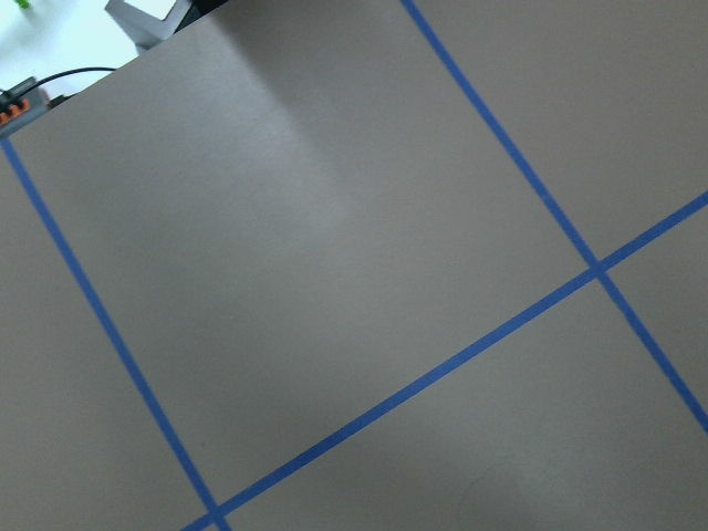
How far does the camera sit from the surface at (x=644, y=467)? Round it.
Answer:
0.43m.
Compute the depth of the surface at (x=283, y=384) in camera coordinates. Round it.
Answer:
0.45m.
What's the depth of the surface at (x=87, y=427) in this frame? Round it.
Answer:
0.45m.
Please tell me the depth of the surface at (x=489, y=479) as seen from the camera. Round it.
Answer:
0.44m.
